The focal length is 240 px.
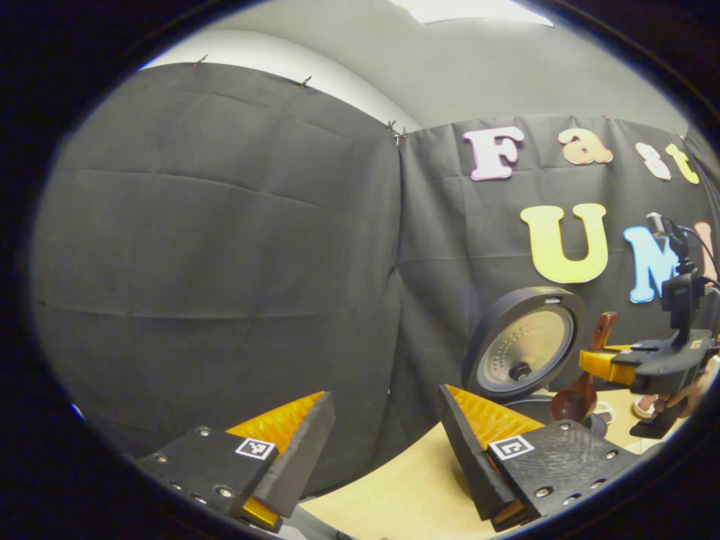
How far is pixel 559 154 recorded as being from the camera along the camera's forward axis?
675 millimetres

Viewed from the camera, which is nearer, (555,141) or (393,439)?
(555,141)

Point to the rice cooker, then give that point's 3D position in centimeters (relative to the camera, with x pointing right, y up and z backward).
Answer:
(524, 352), at (31.2, -18.3, -35.4)

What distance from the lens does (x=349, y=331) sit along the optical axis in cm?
84.7

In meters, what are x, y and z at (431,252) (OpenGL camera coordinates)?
(0.309, 0.087, -1.000)

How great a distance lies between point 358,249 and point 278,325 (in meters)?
0.46

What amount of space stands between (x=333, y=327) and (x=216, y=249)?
0.48m

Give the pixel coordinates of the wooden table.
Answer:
[416, 480]

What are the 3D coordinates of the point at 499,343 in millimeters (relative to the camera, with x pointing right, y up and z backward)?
(238, -145, -345)

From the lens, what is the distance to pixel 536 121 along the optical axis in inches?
29.28

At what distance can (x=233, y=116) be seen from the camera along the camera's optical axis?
0.58 metres

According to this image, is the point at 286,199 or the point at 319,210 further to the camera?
the point at 319,210

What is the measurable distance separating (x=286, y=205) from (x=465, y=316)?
0.81 metres

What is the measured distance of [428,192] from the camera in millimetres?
1080

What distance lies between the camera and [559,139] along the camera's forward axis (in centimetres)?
66.9

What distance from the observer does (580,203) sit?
23.77 inches

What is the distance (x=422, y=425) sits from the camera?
3.042 ft

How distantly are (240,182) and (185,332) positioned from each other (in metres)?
0.51

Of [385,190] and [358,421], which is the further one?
[385,190]

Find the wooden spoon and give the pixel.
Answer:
[580,390]
